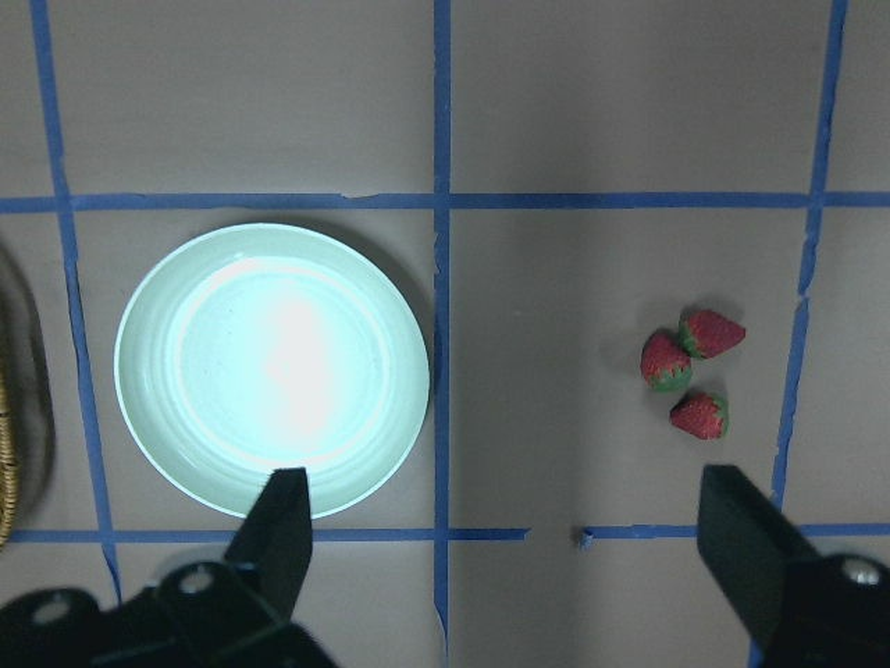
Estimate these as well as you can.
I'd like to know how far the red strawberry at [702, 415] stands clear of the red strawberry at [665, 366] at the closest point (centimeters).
2.0

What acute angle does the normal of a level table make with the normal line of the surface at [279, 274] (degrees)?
6

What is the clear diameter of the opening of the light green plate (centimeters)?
18.7

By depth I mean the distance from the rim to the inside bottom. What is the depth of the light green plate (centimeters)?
1.3

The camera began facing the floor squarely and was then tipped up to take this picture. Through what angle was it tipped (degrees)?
14

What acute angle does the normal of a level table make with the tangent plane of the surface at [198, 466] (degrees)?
72

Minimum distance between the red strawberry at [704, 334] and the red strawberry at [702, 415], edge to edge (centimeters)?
3.0

